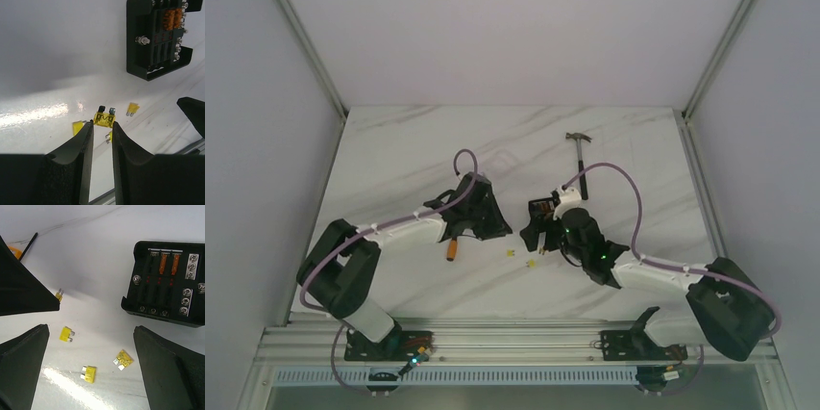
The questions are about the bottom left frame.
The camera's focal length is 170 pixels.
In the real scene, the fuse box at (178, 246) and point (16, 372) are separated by 0.195 metres, point to point.
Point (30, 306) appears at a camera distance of 0.163 metres.
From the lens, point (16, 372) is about 0.087 metres away.
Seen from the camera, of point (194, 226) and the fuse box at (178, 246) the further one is point (194, 226).
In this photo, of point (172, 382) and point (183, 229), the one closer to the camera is point (172, 382).
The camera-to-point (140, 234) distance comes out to 0.238 metres.
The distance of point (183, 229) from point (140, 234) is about 0.053 metres.
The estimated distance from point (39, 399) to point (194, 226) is 0.314 metres.
